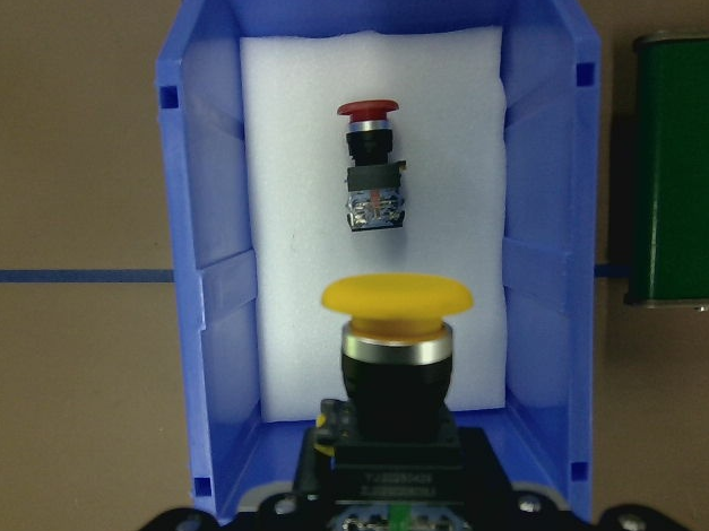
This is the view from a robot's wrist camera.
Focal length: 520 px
> Going by depth from the camera, is the point at [559, 240] the nearer one relative to the point at [662, 107]? Format: JSON
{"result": true}
> closer one? the point at [150, 450] / the point at [524, 451]
Format: JSON
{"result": "point at [524, 451]"}
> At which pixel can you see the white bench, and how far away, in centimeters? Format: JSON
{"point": null, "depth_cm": null}
> Camera distance of the yellow cap, in centimeters? Format: JSON
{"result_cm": 15.2}
